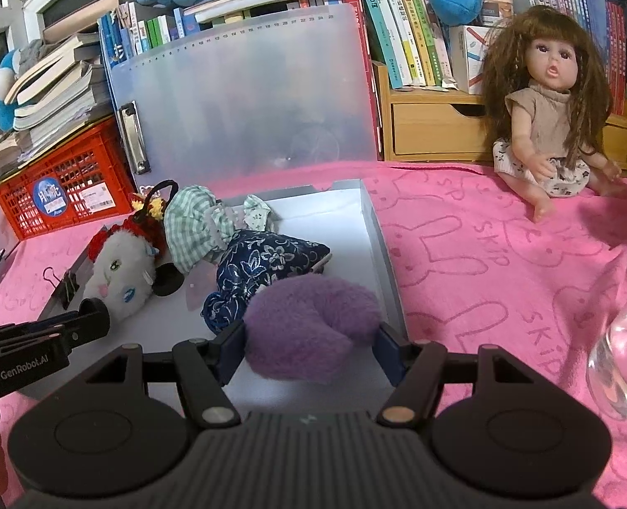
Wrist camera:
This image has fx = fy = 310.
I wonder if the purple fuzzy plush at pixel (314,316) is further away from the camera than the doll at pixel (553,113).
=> no
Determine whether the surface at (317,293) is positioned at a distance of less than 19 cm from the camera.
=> yes
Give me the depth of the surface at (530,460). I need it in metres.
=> 0.035 m, roughly.
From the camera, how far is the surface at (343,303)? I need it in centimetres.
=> That's 13.4 cm.
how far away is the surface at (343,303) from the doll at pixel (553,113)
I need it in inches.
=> Roughly 12.9 in.
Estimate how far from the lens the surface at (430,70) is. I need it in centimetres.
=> Close to 35.8 cm.
